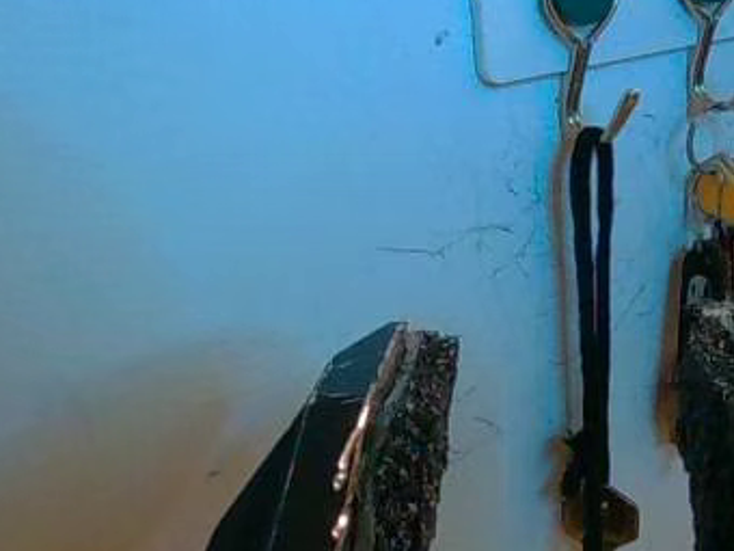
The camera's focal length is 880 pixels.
[request] Which is the closer of the two, the point at column 210, row 109 or the point at column 422, row 249? Return JSON.
[reply] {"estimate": "point at column 210, row 109"}
[request] distance camera the point at column 316, row 184
(Unit: cm) Return JSON.
[reply] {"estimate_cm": 15.8}
[request] What depth does the camera see the point at column 361, row 35 at, in cm? Return JSON.
[reply] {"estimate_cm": 15.4}
[request] For my depth test, please say which of the point at column 571, row 511 and the point at column 415, row 113 is the farther object. Return JSON.
[reply] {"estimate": "point at column 571, row 511"}
[request] distance camera the point at column 83, row 31
(Unit: cm) Return JSON.
[reply] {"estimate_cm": 13.1}
[request] Please give distance of the point at column 415, row 113 from the point at column 316, row 184. (Unit: cm) Return JSON.
[reply] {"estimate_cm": 2.4}
